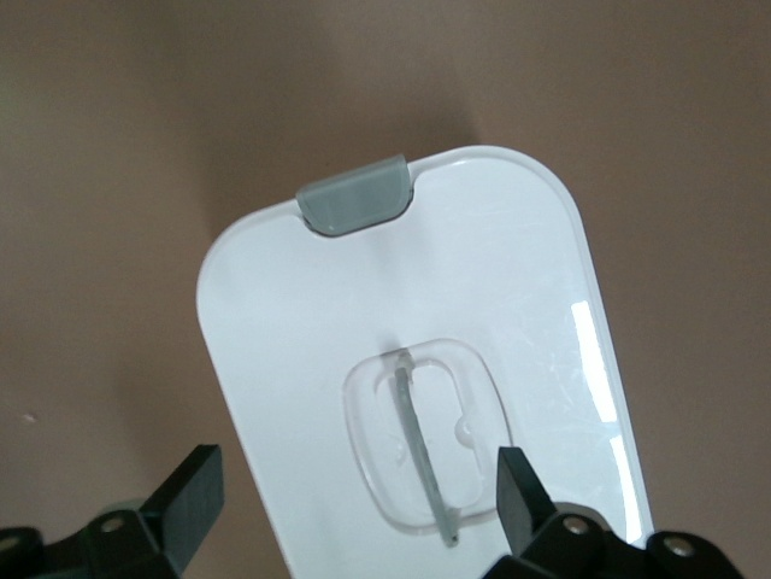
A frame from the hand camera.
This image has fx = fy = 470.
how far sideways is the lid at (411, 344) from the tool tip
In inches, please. Right: 0.9 inches
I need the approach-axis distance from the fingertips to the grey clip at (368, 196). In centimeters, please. About 10.8 centimeters
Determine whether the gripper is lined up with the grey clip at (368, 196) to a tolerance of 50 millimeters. No
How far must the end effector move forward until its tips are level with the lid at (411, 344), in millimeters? About 117 millimeters
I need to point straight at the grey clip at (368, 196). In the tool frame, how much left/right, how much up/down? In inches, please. Left: 0.1 inches, up: 4.3 inches
